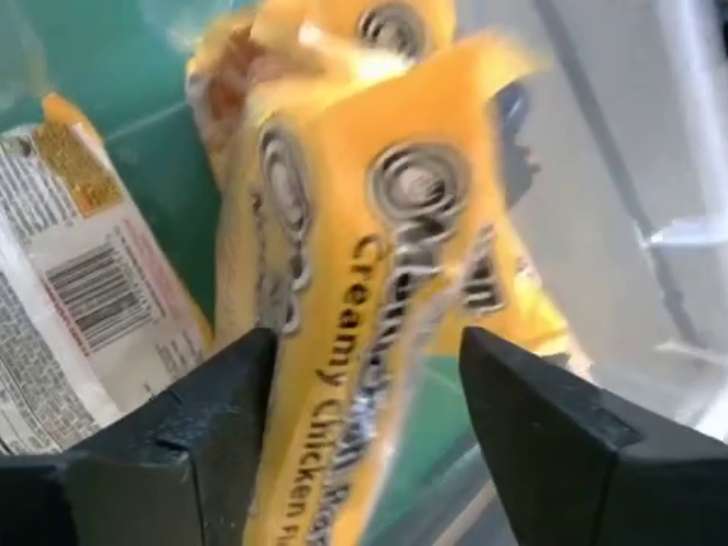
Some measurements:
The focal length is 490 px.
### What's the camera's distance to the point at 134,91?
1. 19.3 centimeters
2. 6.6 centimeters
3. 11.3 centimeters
1

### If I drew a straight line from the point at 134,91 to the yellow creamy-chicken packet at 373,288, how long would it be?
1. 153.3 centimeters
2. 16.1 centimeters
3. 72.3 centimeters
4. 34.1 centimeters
2

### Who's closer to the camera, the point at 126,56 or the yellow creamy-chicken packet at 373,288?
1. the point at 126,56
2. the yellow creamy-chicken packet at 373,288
2

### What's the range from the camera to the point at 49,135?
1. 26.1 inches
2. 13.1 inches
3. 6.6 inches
3

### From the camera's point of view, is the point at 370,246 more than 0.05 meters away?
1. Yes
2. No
1

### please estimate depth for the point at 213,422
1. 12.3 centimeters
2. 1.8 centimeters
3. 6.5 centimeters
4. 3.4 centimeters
3

